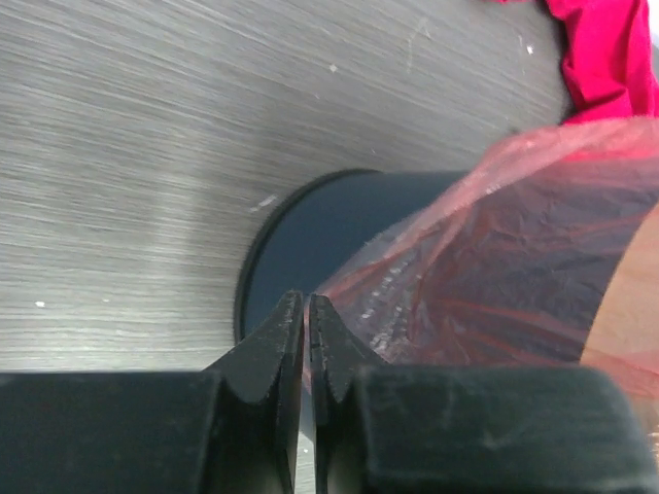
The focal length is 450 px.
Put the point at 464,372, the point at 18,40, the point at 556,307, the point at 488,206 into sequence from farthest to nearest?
the point at 18,40, the point at 488,206, the point at 556,307, the point at 464,372

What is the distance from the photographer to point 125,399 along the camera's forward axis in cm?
3.2

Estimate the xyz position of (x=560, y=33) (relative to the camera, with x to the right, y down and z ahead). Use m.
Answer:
(0.263, -0.243, 0.515)

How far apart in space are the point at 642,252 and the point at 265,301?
21.4 cm

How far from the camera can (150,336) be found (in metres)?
0.30

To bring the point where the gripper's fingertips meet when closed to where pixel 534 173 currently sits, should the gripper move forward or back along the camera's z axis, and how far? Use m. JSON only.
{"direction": "forward", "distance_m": 0.020}

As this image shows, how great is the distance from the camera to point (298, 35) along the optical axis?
1.104 ft

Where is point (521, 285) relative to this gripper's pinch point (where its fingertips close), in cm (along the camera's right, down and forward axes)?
(7.3, -0.6, 0.3)

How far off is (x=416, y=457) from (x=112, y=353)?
30.0 cm

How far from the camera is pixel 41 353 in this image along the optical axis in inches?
10.34

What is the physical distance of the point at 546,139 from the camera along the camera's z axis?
17.8 cm

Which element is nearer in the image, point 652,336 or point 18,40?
point 652,336

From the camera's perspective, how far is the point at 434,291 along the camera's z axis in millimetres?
171

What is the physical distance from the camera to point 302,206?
0.33 metres

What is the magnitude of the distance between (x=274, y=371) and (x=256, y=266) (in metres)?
0.24

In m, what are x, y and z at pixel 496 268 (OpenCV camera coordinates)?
(0.059, 0.008, 0.160)

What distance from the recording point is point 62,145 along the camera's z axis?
25.8cm

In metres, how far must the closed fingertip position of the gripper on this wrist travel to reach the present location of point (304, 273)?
0.12

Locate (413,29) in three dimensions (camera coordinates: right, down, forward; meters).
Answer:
(0.074, -0.193, 0.397)

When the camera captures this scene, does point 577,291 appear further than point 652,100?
No

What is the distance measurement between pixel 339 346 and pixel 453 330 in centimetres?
7.9

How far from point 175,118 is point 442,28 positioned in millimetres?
268

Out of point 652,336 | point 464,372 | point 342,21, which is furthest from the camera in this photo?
point 342,21

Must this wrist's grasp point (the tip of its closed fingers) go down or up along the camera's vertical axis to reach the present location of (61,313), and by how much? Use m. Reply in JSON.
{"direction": "down", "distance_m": 0.022}

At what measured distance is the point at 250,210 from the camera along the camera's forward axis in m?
0.33

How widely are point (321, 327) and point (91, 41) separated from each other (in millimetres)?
253
